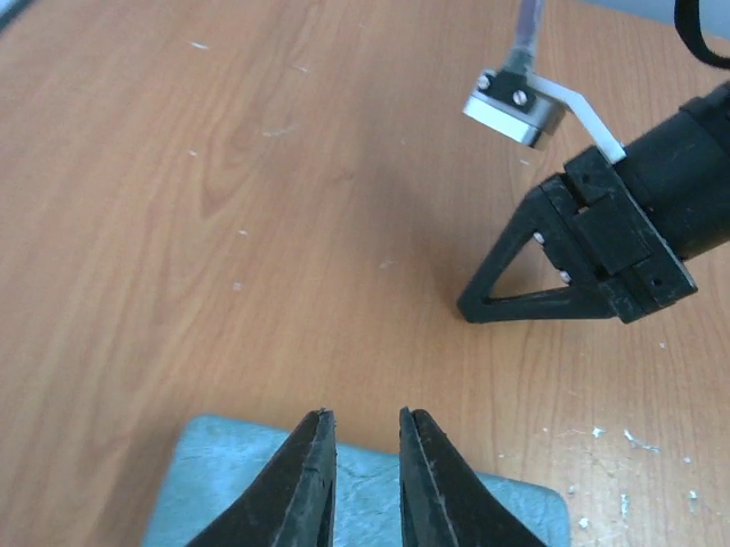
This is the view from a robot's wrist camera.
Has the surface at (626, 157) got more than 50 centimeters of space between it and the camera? no
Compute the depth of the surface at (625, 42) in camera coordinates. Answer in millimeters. Estimated at 416 millimeters.
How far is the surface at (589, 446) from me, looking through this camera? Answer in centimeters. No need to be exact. Roughly 23 centimeters.
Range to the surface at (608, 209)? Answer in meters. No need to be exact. 0.16 meters, roughly.
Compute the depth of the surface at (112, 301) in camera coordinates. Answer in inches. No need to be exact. Maybe 9 inches.
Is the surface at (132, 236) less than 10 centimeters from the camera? no
